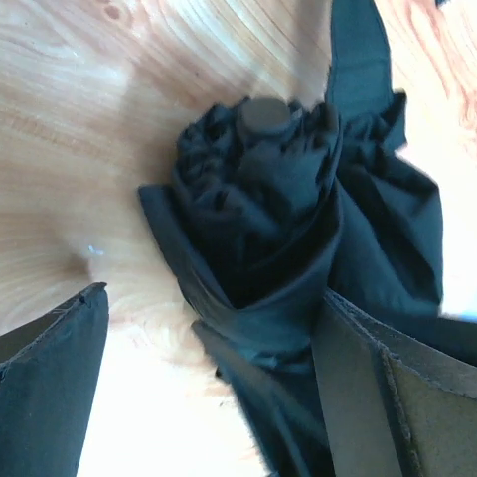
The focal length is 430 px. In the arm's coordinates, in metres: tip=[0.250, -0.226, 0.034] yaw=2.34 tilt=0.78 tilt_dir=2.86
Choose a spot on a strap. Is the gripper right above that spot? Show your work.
Strap: at (360, 93)
Spot straight below the gripper: (207, 292)
Error right in the image ≈ 0.075 m
Error up in the image ≈ 0.058 m
Image right, in the arm's axes = (cos(yaw), sin(yaw)) = (cos(2.34), sin(2.34)) = (-0.696, 0.718)
Image up, in the arm's axes = (-sin(yaw), cos(yaw)) = (-0.718, -0.696)
Move = error right × image right + error up × image up = 0.075 × (-0.696, 0.718) + 0.058 × (-0.718, -0.696) = (-0.094, 0.013) m
Goal = tip + move = (0.250, -0.226) + (-0.094, 0.013) = (0.156, -0.213) m
Length of the move = √((-0.094)² + 0.013²) = 0.095 m
Lined up (within 0.02 m)? 0.095 ≥ 0.02, so no
